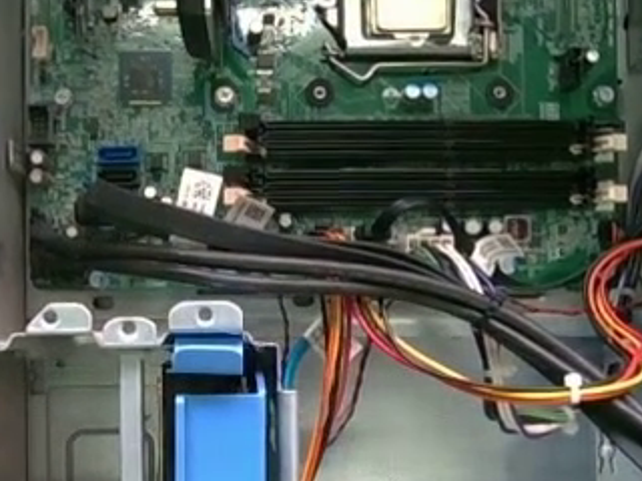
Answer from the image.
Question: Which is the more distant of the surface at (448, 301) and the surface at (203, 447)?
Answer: the surface at (448, 301)

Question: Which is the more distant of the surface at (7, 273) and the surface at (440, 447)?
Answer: the surface at (440, 447)

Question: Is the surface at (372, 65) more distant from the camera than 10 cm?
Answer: yes

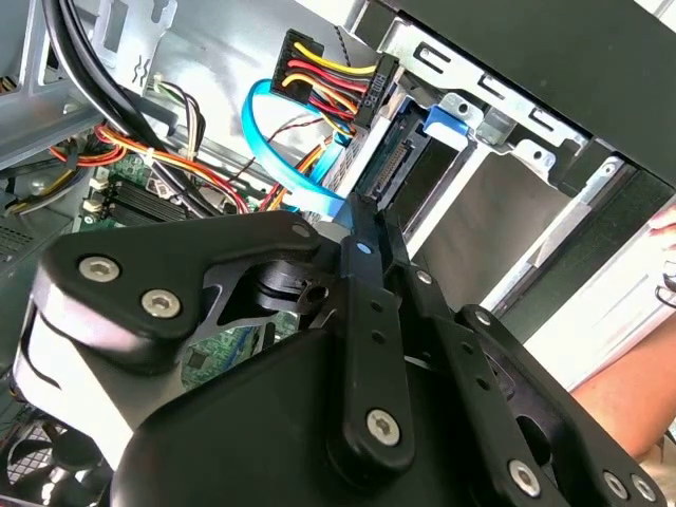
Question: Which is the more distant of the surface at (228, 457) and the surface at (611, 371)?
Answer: the surface at (611, 371)

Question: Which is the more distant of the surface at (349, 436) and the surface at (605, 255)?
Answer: the surface at (605, 255)

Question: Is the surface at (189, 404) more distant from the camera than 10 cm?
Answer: no

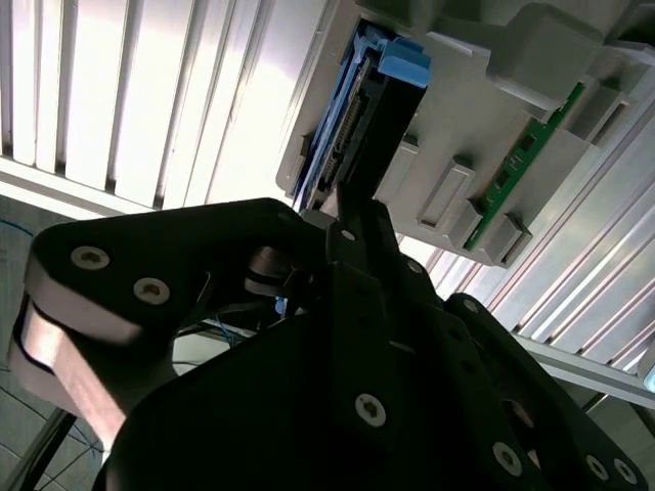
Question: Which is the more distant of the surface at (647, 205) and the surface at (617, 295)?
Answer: the surface at (617, 295)

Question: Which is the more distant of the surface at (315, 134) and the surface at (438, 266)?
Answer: the surface at (438, 266)

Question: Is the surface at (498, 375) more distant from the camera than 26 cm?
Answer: no

